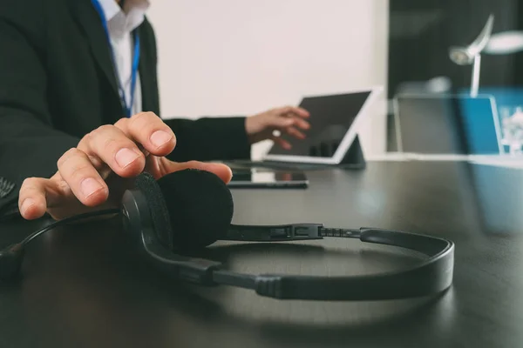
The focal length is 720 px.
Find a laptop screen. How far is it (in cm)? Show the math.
Location: (447, 124)
Edge pixels: (397, 119), (498, 129)
Span in pixels = sqrt((498 - 397)**2 + (129 - 119)**2) = 101 px
Actual span ~ 29.2 cm
Distance from the camera = focal length * actual span / span in pixels = 720 * 29.2 / 101 = 208.2 cm
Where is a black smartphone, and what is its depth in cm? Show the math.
Location: (268, 179)
Edge pixels: (232, 178), (308, 180)
Span in pixels = sqrt((308 - 232)**2 + (180 - 178)**2) = 76 px
Actual span ~ 12.3 cm
Distance from the camera = focal length * actual span / span in pixels = 720 * 12.3 / 76 = 116.5 cm
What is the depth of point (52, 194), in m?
0.864
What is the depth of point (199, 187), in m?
0.779
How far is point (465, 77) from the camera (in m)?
2.856
